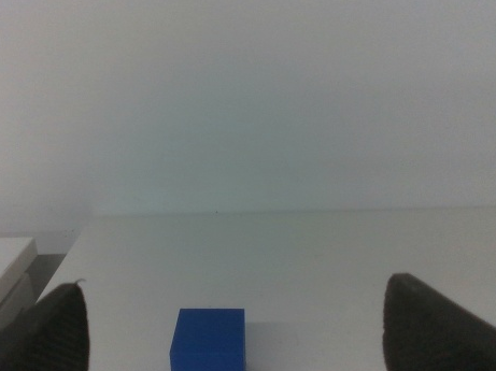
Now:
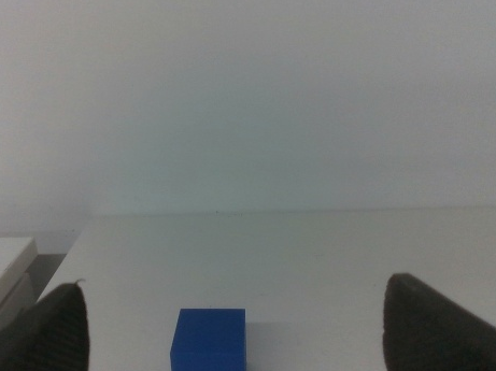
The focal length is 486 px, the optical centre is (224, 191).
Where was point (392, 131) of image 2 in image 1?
[391, 131]
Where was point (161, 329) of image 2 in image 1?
[161, 329]
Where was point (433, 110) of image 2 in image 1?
[432, 110]
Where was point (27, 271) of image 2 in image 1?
[27, 271]
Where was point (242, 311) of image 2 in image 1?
[242, 311]
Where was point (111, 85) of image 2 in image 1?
[111, 85]
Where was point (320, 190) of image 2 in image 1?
[319, 191]
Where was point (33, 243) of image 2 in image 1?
[33, 243]
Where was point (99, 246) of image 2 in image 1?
[99, 246]
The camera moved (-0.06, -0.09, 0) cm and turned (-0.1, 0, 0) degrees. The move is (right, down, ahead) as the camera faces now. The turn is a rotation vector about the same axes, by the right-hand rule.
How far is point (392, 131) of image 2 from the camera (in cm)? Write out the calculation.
Same point in image 1: (391, 131)
Lens distortion: small
Corrected for the turn = (391, 131) rotated by (0.1, 0, 0) degrees = (391, 130)
Parallax in x = 391 - 392 = -1 px, too small to triangulate
Depth ~ 61.1 cm
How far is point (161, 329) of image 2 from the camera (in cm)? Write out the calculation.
Same point in image 1: (161, 329)
Lens distortion: small
Corrected for the turn = (161, 329) rotated by (0.1, 0, 0) degrees = (161, 328)
Parallax in y = 328 - 329 = -1 px, too small to triangulate
Depth ~ 44.0 cm
